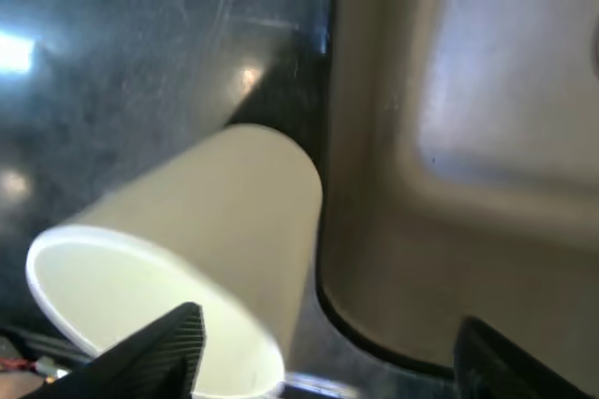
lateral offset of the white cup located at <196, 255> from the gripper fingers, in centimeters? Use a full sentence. The off-center distance of the white cup located at <196, 255> from the gripper centerline is 3.0 cm left.
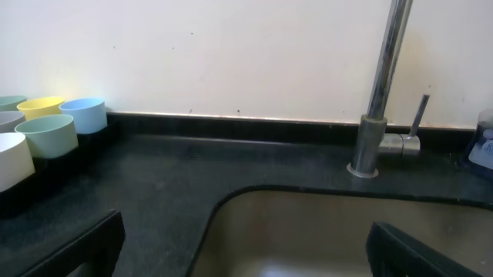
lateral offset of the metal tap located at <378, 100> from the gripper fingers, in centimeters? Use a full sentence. The off-center distance of the metal tap located at <378, 100> from the gripper centerline is 18.6 cm right.
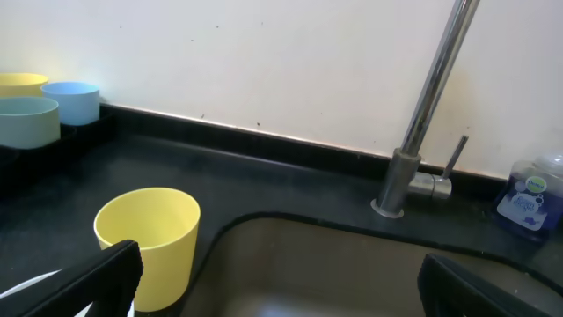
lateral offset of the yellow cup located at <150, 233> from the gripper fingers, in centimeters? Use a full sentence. The off-center distance of the yellow cup located at <150, 233> from the gripper centerline is 12.3 cm left.
